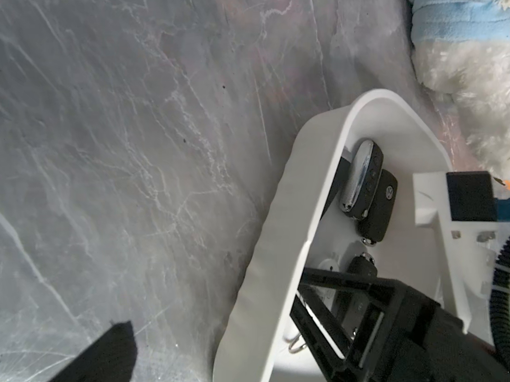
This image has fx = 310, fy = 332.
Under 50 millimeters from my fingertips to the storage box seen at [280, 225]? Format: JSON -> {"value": false}
